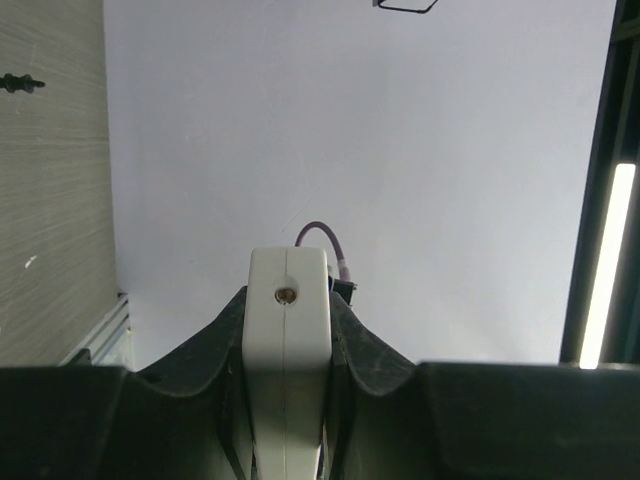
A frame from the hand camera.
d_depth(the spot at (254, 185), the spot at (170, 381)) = 74.5cm.
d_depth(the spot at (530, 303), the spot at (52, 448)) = 92.0cm.
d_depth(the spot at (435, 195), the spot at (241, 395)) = 77.1cm.
